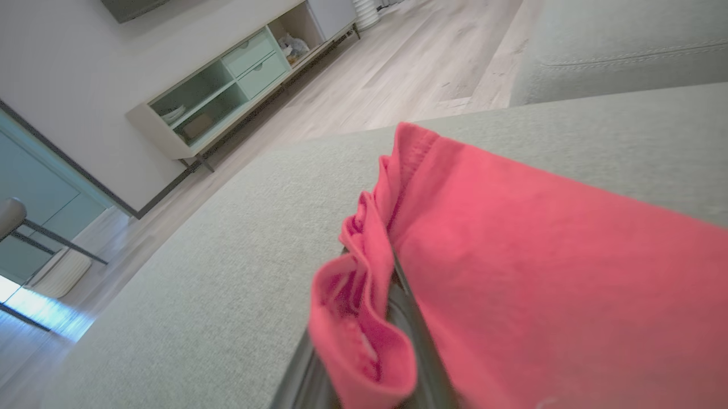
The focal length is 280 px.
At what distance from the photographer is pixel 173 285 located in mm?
288

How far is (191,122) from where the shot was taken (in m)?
1.817

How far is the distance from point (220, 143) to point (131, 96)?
63.2 cm

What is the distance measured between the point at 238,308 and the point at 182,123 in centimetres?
206.7

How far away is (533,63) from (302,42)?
2441 mm

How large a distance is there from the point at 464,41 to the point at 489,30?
123 millimetres

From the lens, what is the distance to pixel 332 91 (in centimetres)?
182.3

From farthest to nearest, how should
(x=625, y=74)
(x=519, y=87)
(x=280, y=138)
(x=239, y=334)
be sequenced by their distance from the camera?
(x=280, y=138), (x=519, y=87), (x=625, y=74), (x=239, y=334)

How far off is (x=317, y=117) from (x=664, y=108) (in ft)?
5.342

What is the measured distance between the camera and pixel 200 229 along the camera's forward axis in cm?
36.2

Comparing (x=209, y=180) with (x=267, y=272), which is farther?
(x=209, y=180)

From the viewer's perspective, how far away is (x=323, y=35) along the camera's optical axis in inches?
88.74

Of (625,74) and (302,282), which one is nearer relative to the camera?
(302,282)

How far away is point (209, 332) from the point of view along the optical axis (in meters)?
0.210

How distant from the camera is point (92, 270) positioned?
1.642m

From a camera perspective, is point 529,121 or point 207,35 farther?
point 207,35

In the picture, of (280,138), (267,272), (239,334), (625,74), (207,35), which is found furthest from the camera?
(207,35)

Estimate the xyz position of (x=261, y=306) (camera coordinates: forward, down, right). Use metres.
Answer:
(0.201, 0.057, -0.074)

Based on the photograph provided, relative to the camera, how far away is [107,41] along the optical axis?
60.36 inches

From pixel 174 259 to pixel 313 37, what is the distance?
254.6 cm

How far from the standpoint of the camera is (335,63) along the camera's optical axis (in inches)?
91.84

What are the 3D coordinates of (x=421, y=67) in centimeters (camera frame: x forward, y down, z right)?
(145.8, -83.8, 29.8)

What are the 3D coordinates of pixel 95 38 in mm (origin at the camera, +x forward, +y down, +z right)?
(1490, -1070, -1523)
